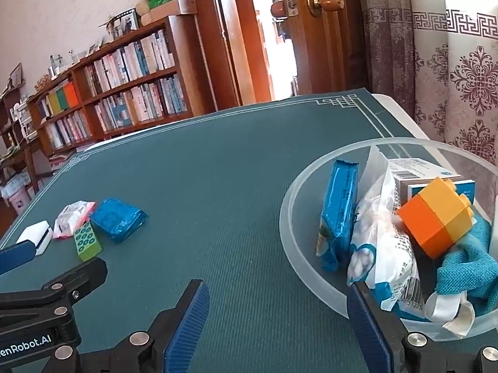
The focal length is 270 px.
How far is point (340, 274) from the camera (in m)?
0.192
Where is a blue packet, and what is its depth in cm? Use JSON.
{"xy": [341, 197], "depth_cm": 18.9}
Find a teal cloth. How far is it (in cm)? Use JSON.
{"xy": [470, 269], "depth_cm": 11.2}
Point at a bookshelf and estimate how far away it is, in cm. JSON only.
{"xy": [118, 100], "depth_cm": 132.9}
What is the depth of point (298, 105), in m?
0.503
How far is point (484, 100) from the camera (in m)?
0.401
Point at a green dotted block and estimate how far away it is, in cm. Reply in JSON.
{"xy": [88, 247], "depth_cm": 25.9}
